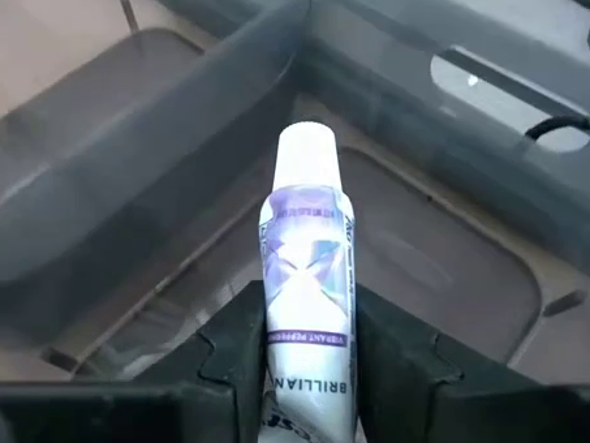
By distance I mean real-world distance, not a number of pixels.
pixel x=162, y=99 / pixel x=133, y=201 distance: 3.5 cm.
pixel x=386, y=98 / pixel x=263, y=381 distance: 13.5 cm.
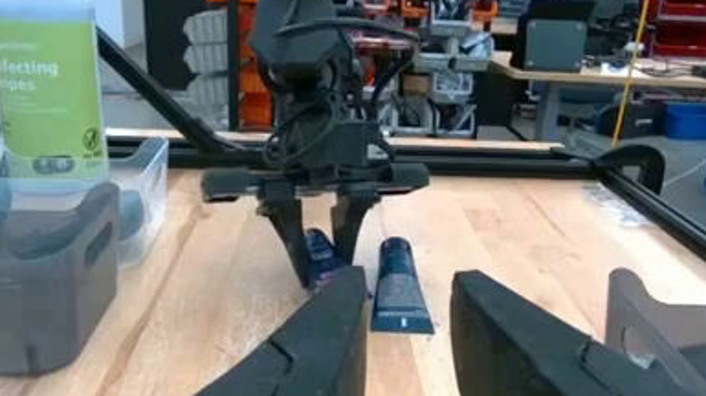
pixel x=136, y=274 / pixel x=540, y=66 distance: 199.6 cm.
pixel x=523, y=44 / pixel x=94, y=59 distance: 183.7 cm.
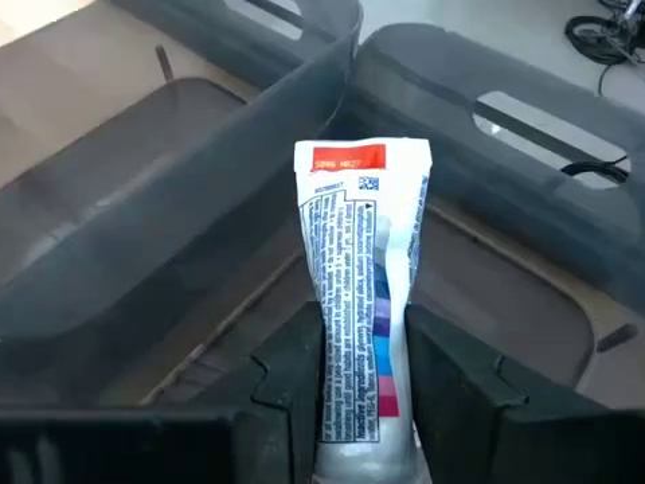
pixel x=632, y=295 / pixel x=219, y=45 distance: 22.8 cm.
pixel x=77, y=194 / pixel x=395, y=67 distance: 16.2 cm.
